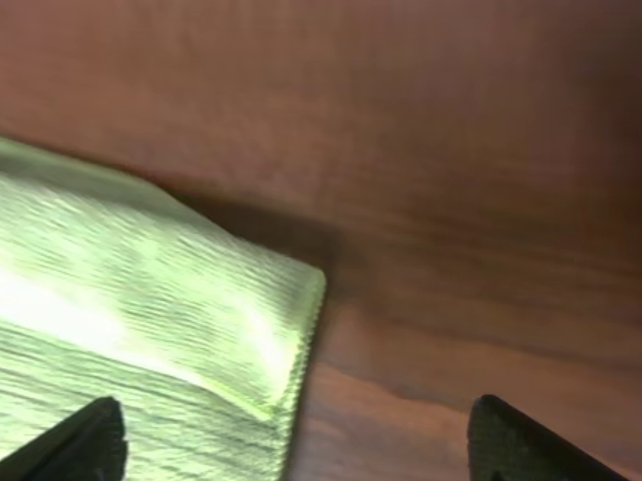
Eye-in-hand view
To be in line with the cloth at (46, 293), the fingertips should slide 8 centimeters left.
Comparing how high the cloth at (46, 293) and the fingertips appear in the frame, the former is higher.
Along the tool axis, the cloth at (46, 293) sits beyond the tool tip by 7 centimeters.
